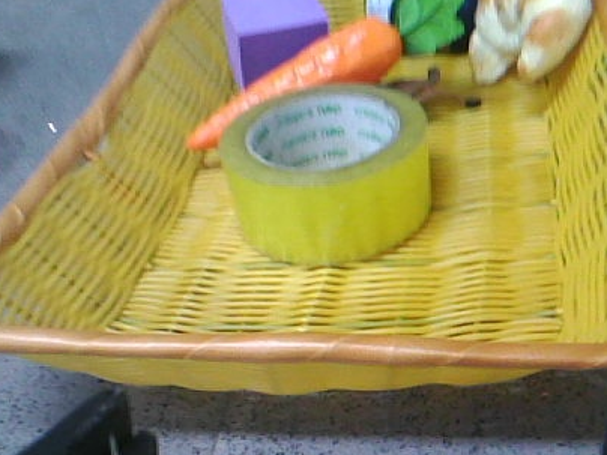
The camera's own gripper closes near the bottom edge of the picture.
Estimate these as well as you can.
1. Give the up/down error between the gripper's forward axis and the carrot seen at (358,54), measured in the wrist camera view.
16 mm up
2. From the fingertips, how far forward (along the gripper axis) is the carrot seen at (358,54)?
350 mm
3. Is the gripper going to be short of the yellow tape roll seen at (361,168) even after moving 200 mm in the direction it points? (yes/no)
yes
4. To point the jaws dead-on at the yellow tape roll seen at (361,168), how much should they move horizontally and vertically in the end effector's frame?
4 mm left; 25 mm down
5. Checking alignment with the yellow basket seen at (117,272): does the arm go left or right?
left
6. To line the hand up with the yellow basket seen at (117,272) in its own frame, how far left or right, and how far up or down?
125 mm left; 77 mm down
